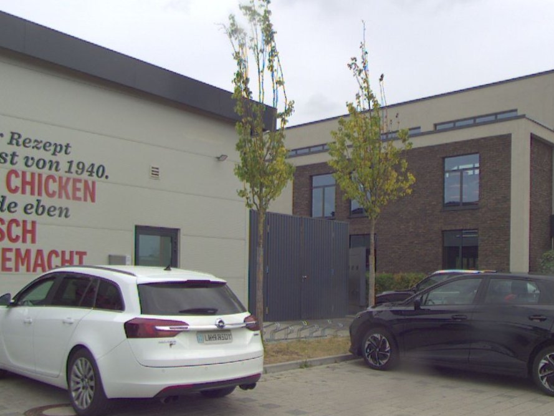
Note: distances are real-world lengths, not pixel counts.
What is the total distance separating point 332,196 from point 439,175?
217 inches

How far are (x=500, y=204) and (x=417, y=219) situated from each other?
3620mm

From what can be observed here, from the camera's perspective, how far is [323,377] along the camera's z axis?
26.8ft

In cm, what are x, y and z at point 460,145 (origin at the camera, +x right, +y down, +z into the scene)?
(731, -236, 2462)

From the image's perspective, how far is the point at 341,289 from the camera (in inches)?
785

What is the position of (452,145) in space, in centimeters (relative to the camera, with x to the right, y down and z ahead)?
(706, -238, 2490)

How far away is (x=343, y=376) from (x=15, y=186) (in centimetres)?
787

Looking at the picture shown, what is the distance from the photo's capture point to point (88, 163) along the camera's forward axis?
1355 cm

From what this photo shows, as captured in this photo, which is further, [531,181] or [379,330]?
[531,181]

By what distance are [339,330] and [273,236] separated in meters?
5.30

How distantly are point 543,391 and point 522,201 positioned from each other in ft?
55.1

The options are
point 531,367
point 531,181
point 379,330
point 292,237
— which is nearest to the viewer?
point 531,367

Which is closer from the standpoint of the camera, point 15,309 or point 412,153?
point 15,309

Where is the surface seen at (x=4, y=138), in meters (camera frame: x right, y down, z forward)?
(-5.40, -1.31, 12.41)

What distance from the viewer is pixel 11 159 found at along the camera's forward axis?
40.6ft

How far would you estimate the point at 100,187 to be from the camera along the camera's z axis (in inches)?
542

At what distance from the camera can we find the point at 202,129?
52.5ft

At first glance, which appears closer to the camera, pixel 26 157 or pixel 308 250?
pixel 26 157

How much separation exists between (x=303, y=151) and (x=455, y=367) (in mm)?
22010

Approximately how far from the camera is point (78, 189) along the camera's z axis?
13.4 meters

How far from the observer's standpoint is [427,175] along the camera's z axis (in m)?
25.6

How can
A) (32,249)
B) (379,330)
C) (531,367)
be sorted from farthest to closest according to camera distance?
(32,249) > (379,330) > (531,367)

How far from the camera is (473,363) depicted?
8.07m
